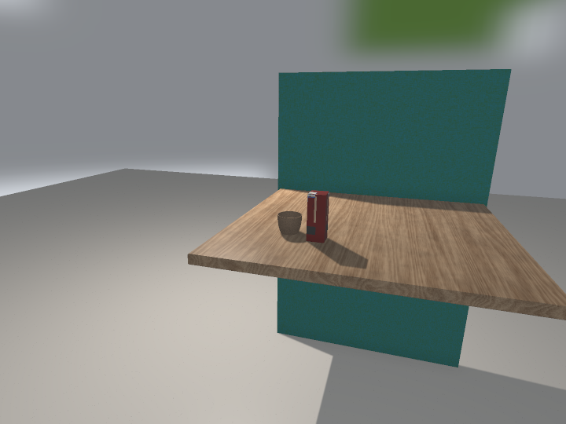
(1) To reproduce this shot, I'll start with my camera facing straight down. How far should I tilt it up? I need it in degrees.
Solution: 74 degrees
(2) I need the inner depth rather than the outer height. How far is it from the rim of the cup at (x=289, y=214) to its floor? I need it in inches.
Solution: 2 inches
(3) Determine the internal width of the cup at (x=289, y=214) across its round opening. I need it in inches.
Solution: 3 inches
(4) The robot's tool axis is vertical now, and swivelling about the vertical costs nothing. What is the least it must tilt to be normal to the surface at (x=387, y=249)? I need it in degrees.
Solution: 0 degrees
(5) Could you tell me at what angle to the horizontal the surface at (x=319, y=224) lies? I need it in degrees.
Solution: 90 degrees
